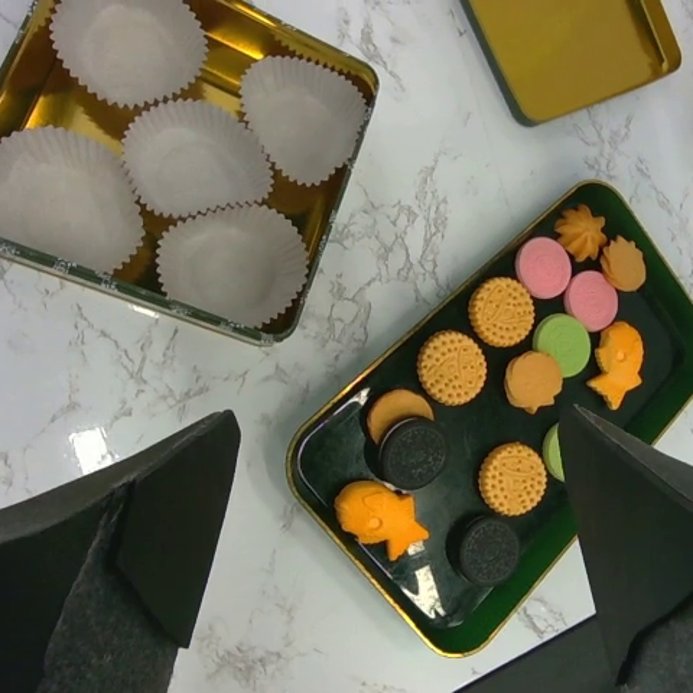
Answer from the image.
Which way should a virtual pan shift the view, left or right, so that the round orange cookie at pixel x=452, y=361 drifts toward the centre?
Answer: Right
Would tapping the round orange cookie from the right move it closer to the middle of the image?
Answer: Yes
